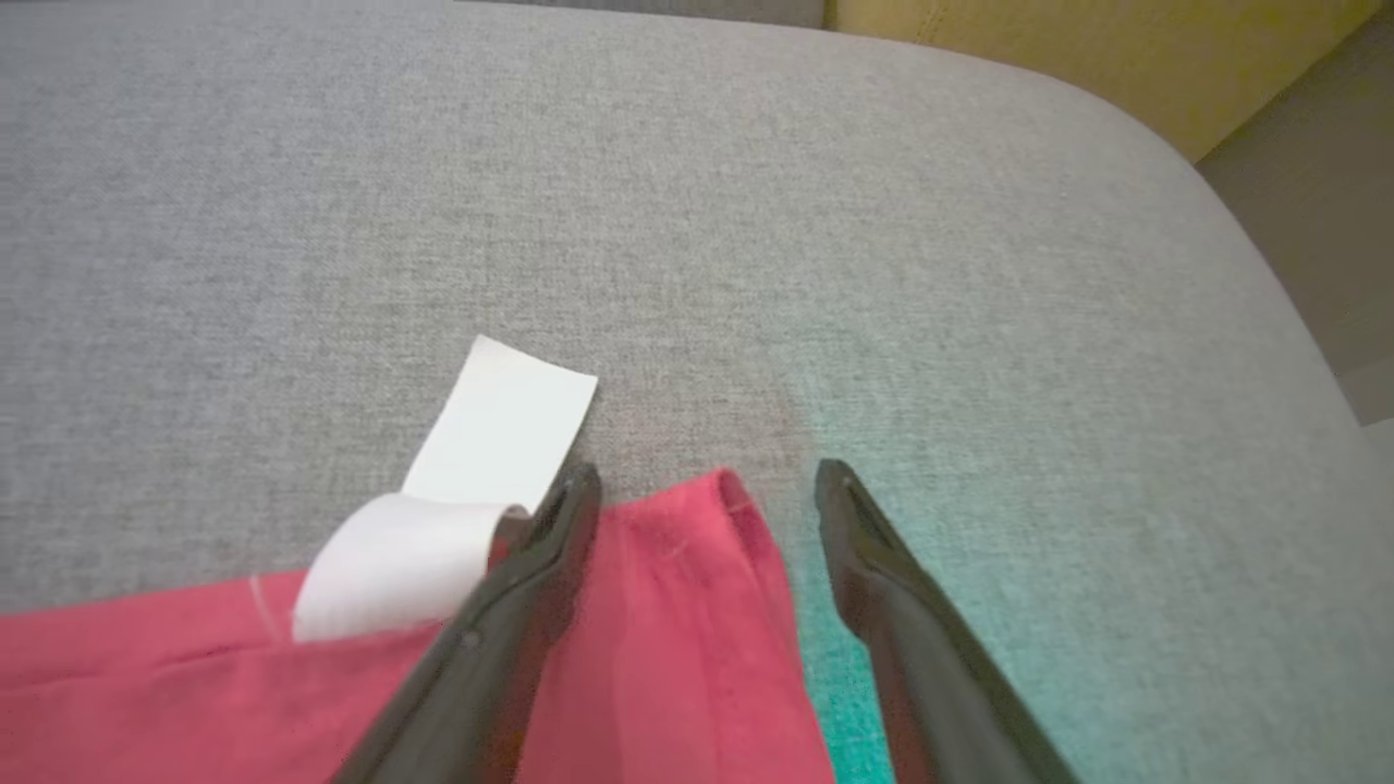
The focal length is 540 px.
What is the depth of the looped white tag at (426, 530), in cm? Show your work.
True size ≈ 5.9 cm
Endpoints: (350, 635), (550, 363)
Apparent size = sqrt((550 - 350)^2 + (635 - 363)^2) = 338 px
Depth = focal length * true size / apparent size = 540 * 5.9 / 338 = 9.4 cm
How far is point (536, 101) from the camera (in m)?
0.15
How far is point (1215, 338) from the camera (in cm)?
15.5
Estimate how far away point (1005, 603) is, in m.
0.11
